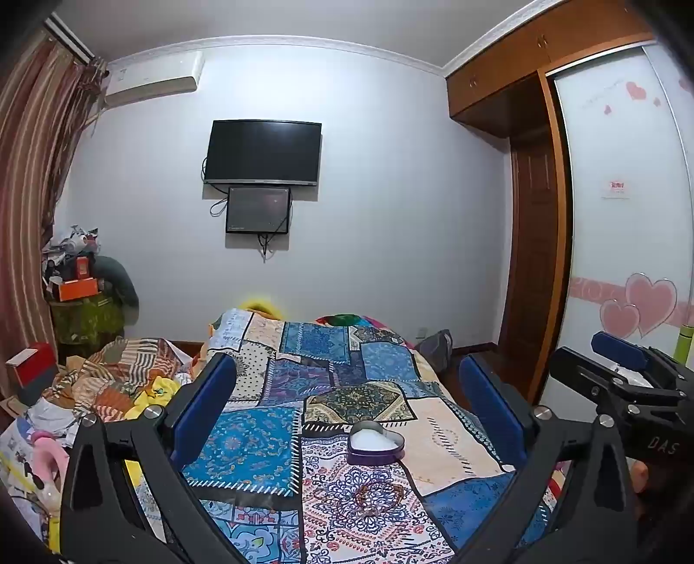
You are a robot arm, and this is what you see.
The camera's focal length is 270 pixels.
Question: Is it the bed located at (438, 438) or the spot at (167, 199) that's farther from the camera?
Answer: The spot at (167, 199) is the more distant one.

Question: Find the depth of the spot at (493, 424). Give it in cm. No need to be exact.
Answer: Maybe 7 cm.

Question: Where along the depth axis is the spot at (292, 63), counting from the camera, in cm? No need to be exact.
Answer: 147 cm from the camera.

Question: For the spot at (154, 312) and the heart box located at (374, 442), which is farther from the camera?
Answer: That's the spot at (154, 312).

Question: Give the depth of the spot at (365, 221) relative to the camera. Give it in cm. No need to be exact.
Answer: The spot at (365, 221) sits about 178 cm away.

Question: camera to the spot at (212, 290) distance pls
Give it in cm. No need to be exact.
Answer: 159 cm, roughly.

